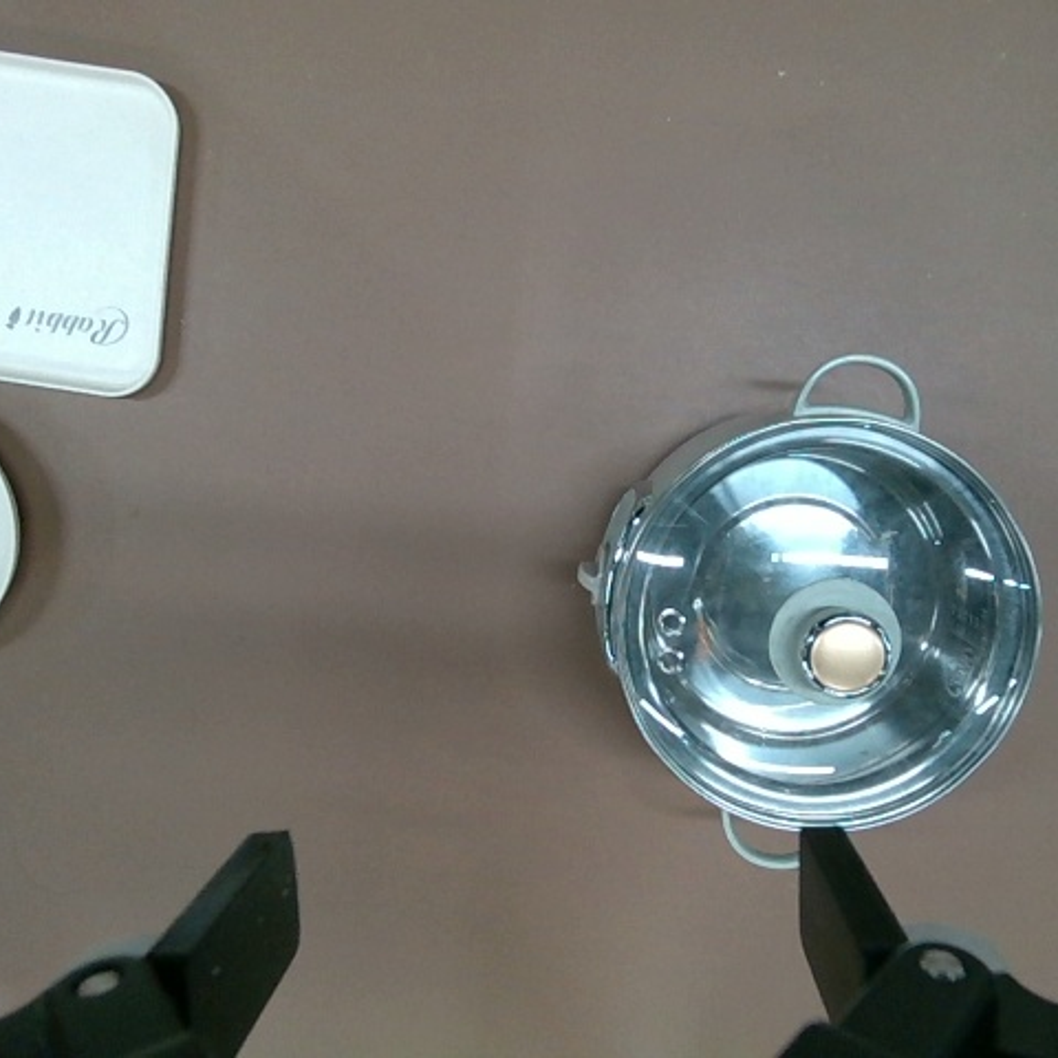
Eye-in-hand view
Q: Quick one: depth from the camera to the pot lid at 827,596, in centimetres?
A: 45
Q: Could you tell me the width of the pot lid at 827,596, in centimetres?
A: 24
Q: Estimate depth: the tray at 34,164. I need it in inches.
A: 23
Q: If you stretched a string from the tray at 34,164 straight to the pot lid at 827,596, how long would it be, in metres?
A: 0.61
